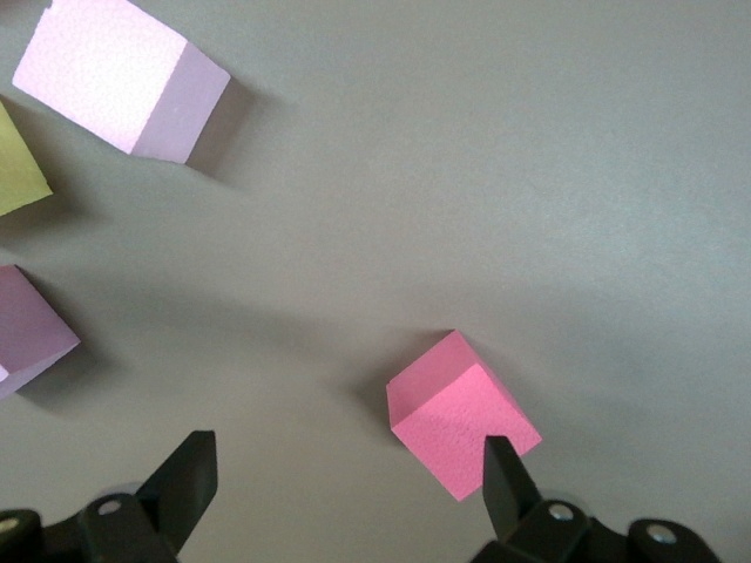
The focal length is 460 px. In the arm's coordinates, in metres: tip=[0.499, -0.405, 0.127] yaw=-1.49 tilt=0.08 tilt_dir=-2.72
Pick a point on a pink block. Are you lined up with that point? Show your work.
Pink block: pixel (102, 63)
Spot straight below the gripper: (358, 348)
Gap right in the picture ≈ -0.111 m
Gap up in the picture ≈ 0.156 m
Picture right, in the arm's axes = (cos(yaw), sin(yaw)) = (cos(-1.49), sin(-1.49)) = (0.081, -0.997)
Picture up, in the arm's axes = (-sin(yaw), cos(yaw)) = (0.997, 0.081)
Move = gap right × picture right + gap up × picture up = -0.111 × (0.081, -0.997) + 0.156 × (0.997, 0.081) = (0.147, 0.123) m
New position = tip + move = (0.499, -0.405) + (0.147, 0.123) = (0.646, -0.282) m
Length of the move = √(0.147² + 0.123²) = 0.192 m
Lined up (within 0.02 m)? 0.192 ≥ 0.02, so no
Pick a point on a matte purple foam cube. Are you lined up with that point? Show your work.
Matte purple foam cube: pixel (35, 337)
Spot straight below the gripper: (358, 348)
Gap right in the picture ≈ -0.188 m
Gap up in the picture ≈ 0.018 m
Picture right, in the arm's axes = (cos(yaw), sin(yaw)) = (cos(-1.49), sin(-1.49)) = (0.081, -0.997)
Picture up, in the arm's axes = (-sin(yaw), cos(yaw)) = (0.997, 0.081)
Move = gap right × picture right + gap up × picture up = -0.188 × (0.081, -0.997) + 0.018 × (0.997, 0.081) = (0.003, 0.189) m
New position = tip + move = (0.499, -0.405) + (0.003, 0.189) = (0.502, -0.216) m
Length of the move = √(0.003² + 0.189²) = 0.189 m
Lined up (within 0.02 m)? 0.189 ≥ 0.02, so no
